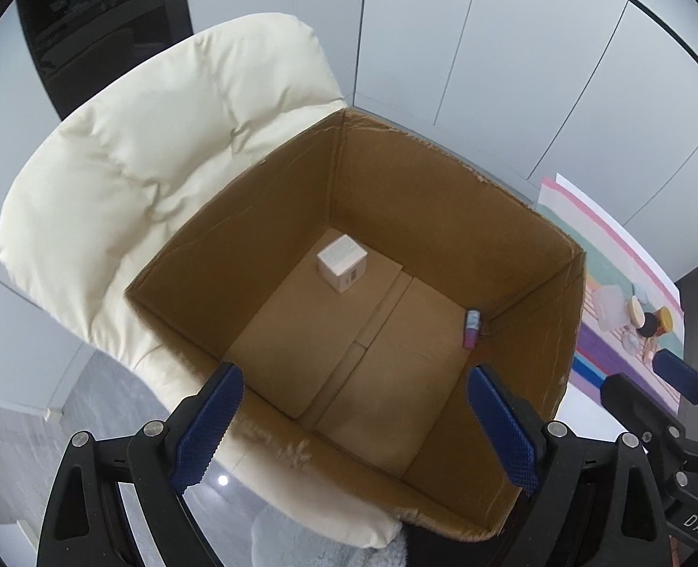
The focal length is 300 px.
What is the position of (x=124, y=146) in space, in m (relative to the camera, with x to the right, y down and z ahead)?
(-0.237, -0.142, 0.221)

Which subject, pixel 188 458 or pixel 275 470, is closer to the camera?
pixel 188 458

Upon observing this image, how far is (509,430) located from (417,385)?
0.990 ft

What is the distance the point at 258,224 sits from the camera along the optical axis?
277mm

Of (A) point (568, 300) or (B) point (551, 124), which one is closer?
(A) point (568, 300)

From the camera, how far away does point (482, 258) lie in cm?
31.7

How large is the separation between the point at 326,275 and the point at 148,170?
0.845 ft

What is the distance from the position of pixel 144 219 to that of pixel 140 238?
22mm

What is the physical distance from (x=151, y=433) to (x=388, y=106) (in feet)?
4.591

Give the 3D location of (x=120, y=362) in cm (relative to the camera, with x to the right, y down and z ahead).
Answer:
(-24.9, 8.6, 24.5)

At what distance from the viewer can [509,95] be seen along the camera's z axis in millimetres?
798

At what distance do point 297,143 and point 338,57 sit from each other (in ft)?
3.461

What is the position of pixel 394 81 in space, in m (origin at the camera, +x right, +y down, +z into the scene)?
(0.186, -0.843, 1.022)

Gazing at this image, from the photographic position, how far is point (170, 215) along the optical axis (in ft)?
0.988

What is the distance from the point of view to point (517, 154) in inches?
38.61

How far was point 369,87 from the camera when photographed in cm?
110.9

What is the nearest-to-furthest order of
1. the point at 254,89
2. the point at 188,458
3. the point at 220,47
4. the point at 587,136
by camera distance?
the point at 188,458
the point at 220,47
the point at 254,89
the point at 587,136

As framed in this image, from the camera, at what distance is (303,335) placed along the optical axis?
0.384 meters

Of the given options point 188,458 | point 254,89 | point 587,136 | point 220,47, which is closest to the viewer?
point 188,458

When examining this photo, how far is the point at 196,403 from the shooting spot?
79 millimetres

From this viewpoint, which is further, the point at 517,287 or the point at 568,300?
the point at 517,287

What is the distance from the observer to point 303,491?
0.211 metres

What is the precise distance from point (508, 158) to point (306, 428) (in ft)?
3.981
